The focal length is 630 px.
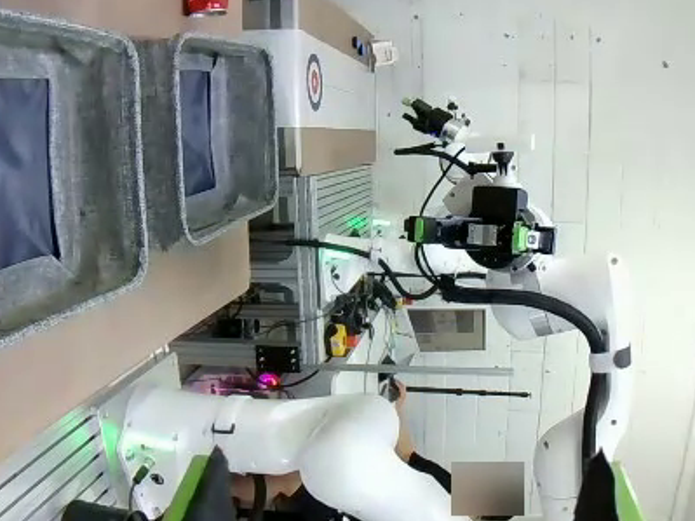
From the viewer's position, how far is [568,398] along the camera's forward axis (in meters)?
3.185

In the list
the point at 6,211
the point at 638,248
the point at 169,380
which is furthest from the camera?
the point at 638,248

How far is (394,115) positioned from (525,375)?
59.75 inches

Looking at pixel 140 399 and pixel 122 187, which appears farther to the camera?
pixel 140 399

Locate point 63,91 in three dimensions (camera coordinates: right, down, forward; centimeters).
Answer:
(-25.8, -15.7, 52.6)

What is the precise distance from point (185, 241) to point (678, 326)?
319.0 centimetres

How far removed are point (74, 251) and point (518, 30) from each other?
2936 millimetres

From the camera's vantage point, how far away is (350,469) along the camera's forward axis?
2.520 feet

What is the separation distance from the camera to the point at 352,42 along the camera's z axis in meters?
2.407

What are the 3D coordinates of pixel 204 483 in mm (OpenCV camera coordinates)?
(-30, 45, 123)

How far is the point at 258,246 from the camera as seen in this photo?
198.2cm

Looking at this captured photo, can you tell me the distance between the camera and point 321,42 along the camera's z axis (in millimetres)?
2004

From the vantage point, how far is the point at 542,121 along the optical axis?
121.23 inches

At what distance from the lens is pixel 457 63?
10.211 ft

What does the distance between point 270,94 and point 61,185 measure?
385mm

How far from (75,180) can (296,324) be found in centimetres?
145.2

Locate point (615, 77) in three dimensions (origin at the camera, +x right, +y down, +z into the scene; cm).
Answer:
(135.0, -95.3, 294.6)

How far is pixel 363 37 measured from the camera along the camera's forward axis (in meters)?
2.616

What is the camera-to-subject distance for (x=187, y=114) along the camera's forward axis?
2.549ft

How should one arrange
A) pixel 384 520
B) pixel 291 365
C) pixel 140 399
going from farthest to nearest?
pixel 291 365, pixel 140 399, pixel 384 520

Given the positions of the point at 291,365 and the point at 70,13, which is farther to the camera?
the point at 291,365

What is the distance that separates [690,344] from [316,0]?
2637 millimetres
